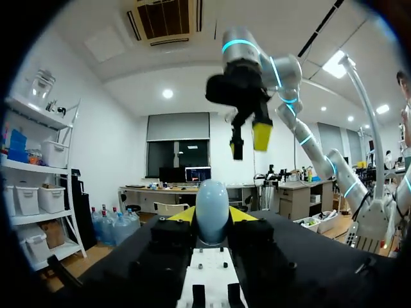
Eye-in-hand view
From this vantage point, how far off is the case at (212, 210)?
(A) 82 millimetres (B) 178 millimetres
A
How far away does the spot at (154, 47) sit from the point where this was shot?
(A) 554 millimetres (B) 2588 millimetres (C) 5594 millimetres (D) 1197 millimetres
D
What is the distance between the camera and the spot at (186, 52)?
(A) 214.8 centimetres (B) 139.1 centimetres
B
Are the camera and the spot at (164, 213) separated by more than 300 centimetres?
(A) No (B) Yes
A
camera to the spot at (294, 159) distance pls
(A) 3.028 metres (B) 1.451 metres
A
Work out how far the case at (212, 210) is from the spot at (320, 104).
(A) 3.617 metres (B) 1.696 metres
A
